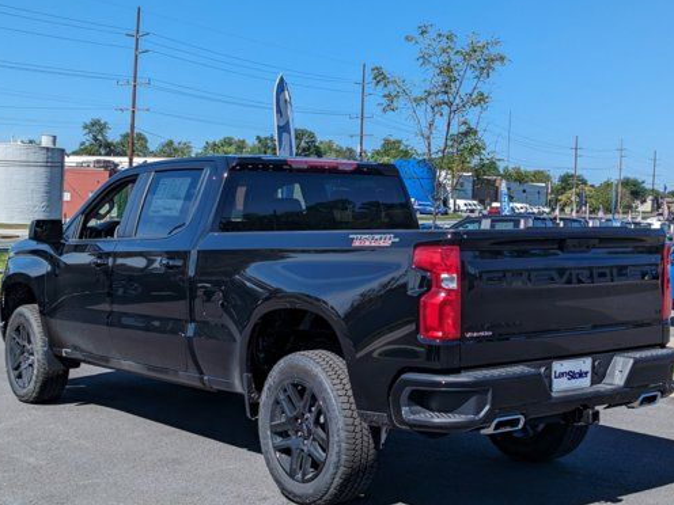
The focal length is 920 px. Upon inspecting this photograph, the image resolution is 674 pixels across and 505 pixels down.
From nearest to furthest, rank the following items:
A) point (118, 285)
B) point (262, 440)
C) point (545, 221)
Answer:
1. point (262, 440)
2. point (118, 285)
3. point (545, 221)

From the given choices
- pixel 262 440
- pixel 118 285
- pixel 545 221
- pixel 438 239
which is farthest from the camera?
pixel 545 221

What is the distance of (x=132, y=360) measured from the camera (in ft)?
22.0

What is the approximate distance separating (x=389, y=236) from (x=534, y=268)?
79 centimetres

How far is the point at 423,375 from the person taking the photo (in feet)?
15.0

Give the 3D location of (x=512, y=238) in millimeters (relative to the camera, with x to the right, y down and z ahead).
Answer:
(918, -74, 4792)

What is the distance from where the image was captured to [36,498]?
17.6 ft

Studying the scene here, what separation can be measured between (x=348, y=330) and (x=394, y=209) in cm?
217

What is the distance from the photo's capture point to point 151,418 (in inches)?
300

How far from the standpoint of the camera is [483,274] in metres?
4.66

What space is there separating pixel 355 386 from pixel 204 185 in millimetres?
2009

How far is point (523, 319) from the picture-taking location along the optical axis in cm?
482

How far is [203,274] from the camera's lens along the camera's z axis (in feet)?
19.5

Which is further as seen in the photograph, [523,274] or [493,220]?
[493,220]

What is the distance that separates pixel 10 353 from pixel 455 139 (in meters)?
14.1

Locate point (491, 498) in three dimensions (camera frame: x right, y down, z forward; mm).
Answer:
(925, 1479, 5488)

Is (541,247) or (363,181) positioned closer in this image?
(541,247)

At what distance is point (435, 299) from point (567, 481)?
207cm

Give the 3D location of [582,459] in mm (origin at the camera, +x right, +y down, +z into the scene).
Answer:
(1729, 1461, 6444)

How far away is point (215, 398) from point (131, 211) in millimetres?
2268

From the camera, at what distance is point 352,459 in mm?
4936

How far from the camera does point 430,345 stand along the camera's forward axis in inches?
180

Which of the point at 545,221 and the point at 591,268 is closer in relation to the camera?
the point at 591,268
